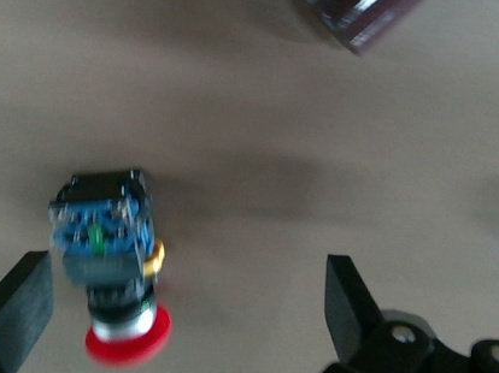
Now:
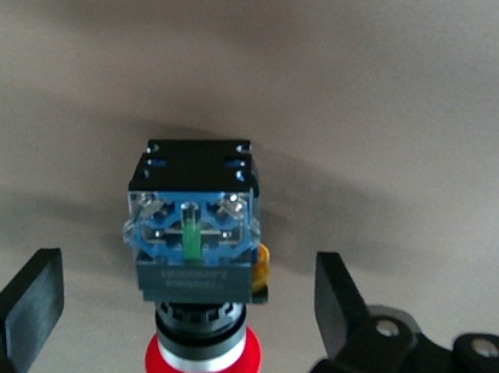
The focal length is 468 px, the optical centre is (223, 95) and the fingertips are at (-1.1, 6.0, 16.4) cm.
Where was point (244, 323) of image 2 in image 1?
[151, 297]
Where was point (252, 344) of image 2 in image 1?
[163, 319]
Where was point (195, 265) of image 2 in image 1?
[101, 257]
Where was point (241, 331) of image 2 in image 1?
[150, 304]
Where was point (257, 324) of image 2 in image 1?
[163, 297]
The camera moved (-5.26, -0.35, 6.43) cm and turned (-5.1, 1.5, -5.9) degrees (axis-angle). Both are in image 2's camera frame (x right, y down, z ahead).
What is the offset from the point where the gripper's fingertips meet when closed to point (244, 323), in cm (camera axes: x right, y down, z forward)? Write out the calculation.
Match in image 1: (151, 297)
Lens distortion: small
Without the rotation = (151, 297) rotated by (5.1, -1.5, 5.9) degrees = (123, 241)
Shift in x = 123 - 244 = -121 px
Pixels from centre = 123 - 223 = -100 px
Depth = (focal length * move right - pixels from centre * move ahead) / shift = (468 * (-5.26) - (-100) * 6.43) / (-121) = (-2461.68 - (-643)) / (-121) = -1818.68 / (-121) = 15.0 cm
Right of the camera = (x - centre x) * depth / focal length = (244 - 223) * 15.0 / 468 = 0.7 cm
Down from the camera = (y - centre y) * depth / focal length = (323 - 95) * 15.0 / 468 = 7.3 cm
Offset = (right, down, depth) - fingertips = (0.7, 7.3, 15.0) - (-1.1, 6.0, 16.4) = (1.8, 1.3, -1.4) cm
Would the fingertips close on that exact spot? maybe
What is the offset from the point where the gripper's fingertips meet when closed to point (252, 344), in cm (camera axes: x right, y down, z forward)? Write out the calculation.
Match in image 1: (163, 319)
Lens distortion: small
Without the rotation = (163, 319) rotated by (5.1, -1.5, 5.9) degrees = (133, 263)
Shift in x = 133 - 252 = -119 px
Pixels from centre = 133 - 223 = -90 px
Depth = (focal length * move right - pixels from centre * move ahead) / shift = (468 * (-5.26) - (-90) * 6.43) / (-119) = (-2461.68 - (-578.7)) / (-119) = -1882.98 / (-119) = 15.8 cm
Right of the camera = (x - centre x) * depth / focal length = (252 - 223) * 15.8 / 468 = 1.0 cm
Down from the camera = (y - centre y) * depth / focal length = (344 - 95) * 15.8 / 468 = 8.4 cm
Offset = (right, down, depth) - fingertips = (1.0, 8.4, 15.8) - (-1.1, 6.0, 16.4) = (2.1, 2.4, -0.6) cm
Would the fingertips close on that exact spot? no
